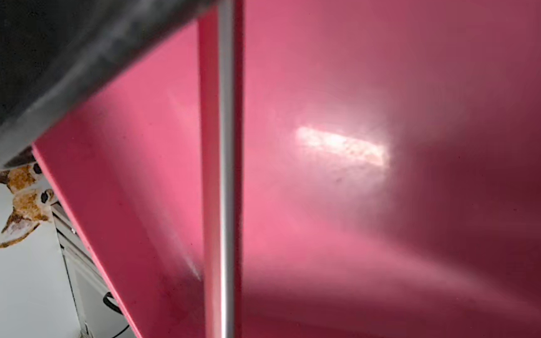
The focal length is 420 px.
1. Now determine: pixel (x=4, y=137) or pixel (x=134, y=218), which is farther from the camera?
pixel (x=134, y=218)
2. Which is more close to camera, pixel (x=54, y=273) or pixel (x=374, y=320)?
pixel (x=374, y=320)
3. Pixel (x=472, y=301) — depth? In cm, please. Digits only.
10.7
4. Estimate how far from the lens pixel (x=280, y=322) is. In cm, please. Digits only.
14.8
